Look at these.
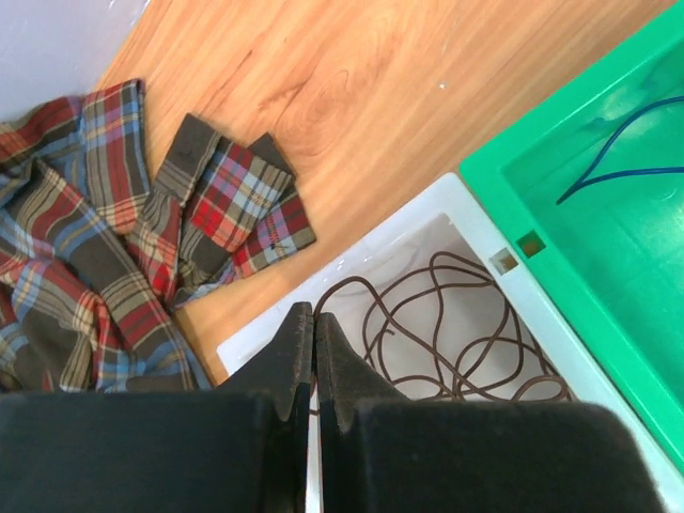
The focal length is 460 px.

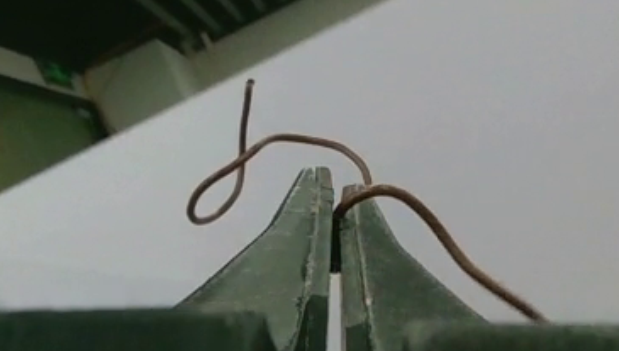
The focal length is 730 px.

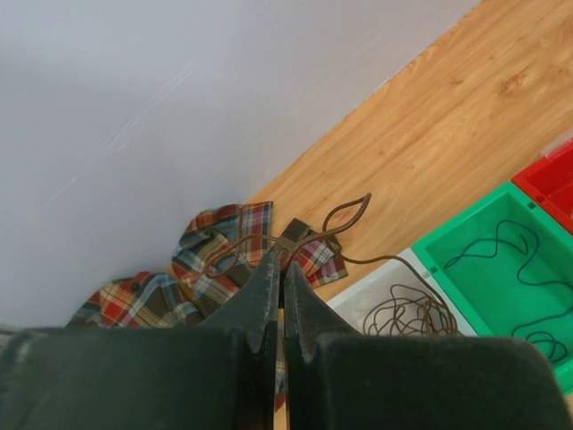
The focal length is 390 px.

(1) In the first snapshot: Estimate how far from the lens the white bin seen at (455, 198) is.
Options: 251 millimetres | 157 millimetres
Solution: 157 millimetres
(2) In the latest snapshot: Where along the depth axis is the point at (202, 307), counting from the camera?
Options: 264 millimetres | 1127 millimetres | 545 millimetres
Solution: 545 millimetres
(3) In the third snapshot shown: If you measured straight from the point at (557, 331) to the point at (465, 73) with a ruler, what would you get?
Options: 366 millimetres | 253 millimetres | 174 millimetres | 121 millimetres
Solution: 366 millimetres
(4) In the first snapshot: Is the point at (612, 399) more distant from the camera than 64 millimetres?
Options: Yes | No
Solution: Yes
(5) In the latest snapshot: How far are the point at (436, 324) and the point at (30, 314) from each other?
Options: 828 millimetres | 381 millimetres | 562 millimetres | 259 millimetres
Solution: 562 millimetres
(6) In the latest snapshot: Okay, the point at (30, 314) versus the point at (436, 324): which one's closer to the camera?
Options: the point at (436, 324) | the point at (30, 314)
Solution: the point at (436, 324)
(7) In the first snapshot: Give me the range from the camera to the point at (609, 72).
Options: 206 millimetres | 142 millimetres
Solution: 142 millimetres
